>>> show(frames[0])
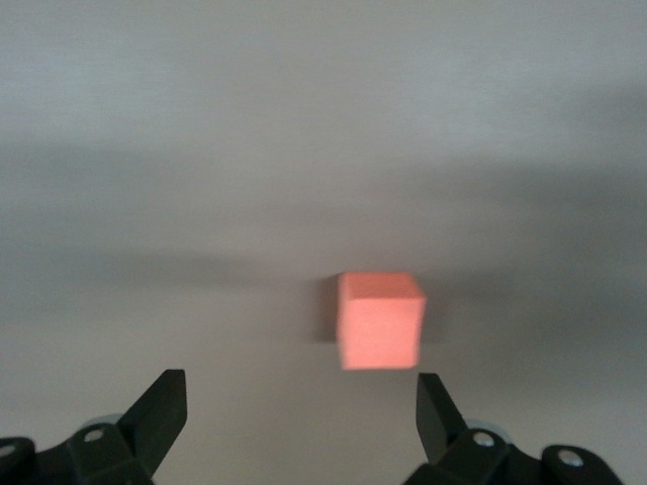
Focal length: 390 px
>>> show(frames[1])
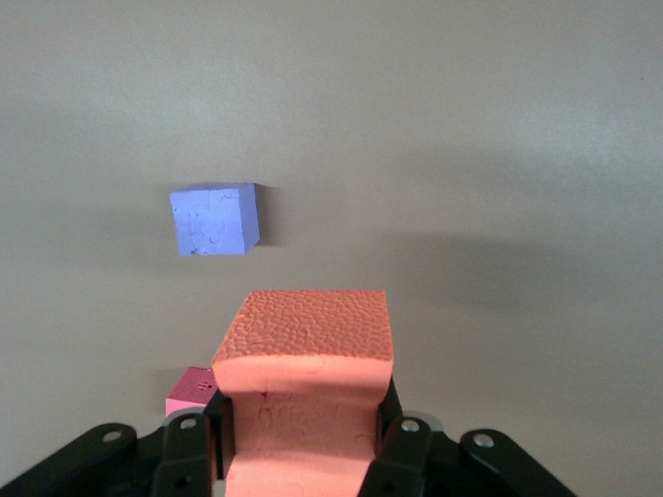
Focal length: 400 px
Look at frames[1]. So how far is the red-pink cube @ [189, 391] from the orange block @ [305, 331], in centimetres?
33.4

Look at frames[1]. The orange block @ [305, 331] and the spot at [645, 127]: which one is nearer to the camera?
orange block @ [305, 331]

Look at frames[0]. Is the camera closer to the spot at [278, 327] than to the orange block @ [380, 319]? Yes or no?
No.

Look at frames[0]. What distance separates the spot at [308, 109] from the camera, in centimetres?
31.5

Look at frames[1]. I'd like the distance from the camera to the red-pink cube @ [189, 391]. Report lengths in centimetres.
42.3

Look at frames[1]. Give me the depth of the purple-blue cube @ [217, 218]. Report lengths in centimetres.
35.4

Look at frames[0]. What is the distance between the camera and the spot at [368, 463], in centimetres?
41.7

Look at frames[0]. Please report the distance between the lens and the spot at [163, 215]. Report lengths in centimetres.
33.5

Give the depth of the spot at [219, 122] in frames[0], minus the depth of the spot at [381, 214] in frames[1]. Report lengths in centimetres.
-8.7

